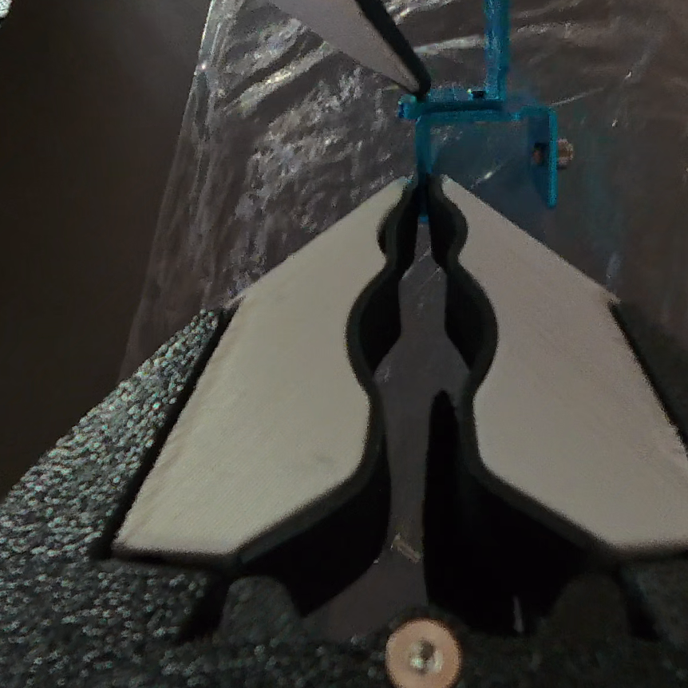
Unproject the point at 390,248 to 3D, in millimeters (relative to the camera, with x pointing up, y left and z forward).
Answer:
(17, -9, 109)

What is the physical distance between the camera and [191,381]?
0.288 feet

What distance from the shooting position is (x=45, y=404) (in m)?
0.233

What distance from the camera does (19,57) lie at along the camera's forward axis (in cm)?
27.2

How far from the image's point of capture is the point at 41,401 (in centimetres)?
23.4

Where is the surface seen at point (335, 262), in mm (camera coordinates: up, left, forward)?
(14, 1, 104)

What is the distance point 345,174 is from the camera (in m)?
0.205

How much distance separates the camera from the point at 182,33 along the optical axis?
242 millimetres

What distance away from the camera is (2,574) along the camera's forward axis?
7.1cm

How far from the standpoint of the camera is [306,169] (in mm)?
211

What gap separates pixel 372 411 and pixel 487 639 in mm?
31

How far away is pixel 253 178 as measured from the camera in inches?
8.60

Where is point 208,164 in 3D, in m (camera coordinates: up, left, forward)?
(0.066, 0.046, 0.227)
